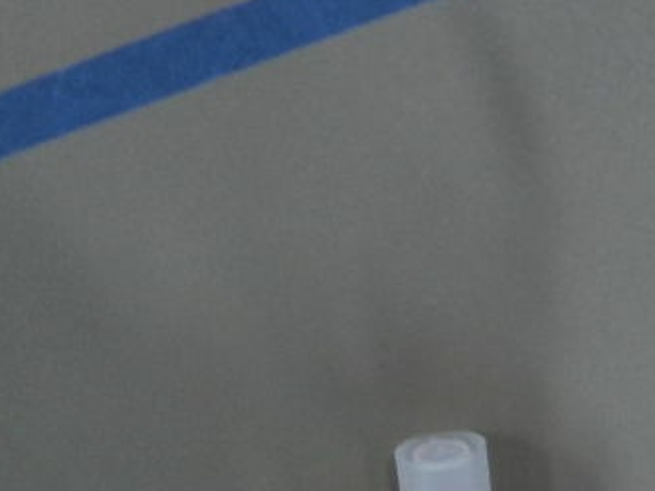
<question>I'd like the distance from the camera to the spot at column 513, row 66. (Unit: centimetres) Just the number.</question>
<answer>15.2</answer>
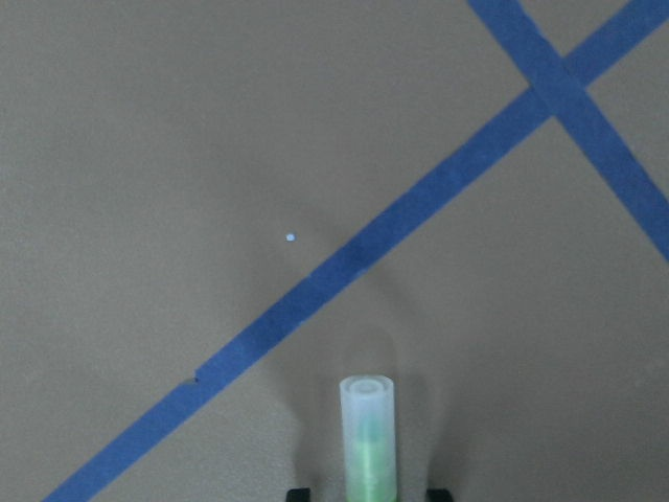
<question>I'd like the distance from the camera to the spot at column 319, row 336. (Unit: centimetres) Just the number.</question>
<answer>14.6</answer>
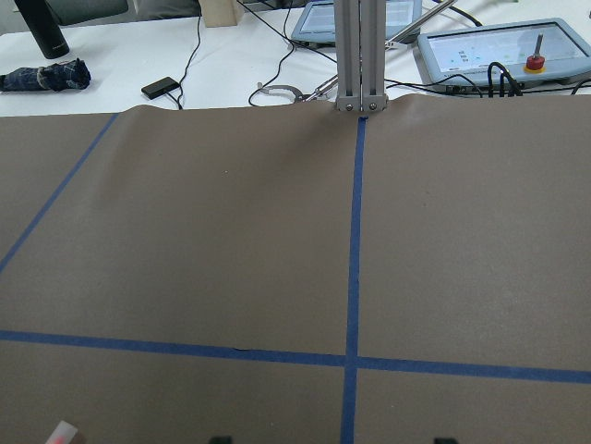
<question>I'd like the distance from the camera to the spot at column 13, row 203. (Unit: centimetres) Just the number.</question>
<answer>60.1</answer>
